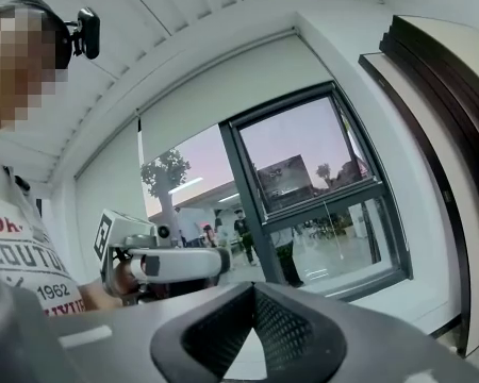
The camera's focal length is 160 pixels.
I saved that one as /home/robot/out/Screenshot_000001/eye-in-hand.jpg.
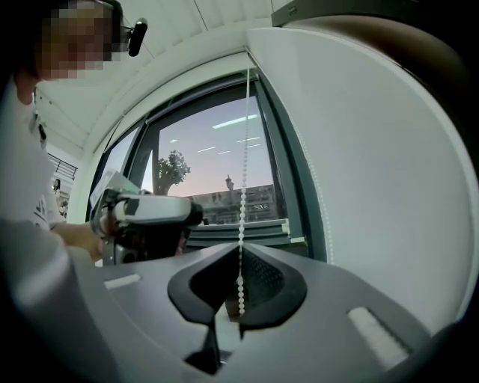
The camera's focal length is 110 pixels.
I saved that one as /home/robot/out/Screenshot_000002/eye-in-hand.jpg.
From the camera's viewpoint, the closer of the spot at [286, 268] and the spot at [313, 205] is the spot at [286, 268].
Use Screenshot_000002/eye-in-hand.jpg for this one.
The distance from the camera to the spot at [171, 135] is 22.8in.
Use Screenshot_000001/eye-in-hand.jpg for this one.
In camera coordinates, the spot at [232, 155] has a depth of 43.8in.
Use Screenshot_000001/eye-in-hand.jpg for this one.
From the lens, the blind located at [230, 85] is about 46.7in away.
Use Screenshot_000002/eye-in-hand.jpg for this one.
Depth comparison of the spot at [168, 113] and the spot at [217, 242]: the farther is the spot at [168, 113].
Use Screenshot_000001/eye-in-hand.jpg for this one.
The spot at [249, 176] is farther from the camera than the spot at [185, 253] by 38.2in.
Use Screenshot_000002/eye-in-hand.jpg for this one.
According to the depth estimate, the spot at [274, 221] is 11.0in from the camera.
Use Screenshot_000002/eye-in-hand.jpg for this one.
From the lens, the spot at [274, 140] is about 13.3in away.
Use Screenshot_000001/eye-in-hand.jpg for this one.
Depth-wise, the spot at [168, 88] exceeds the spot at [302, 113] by 12.4in.
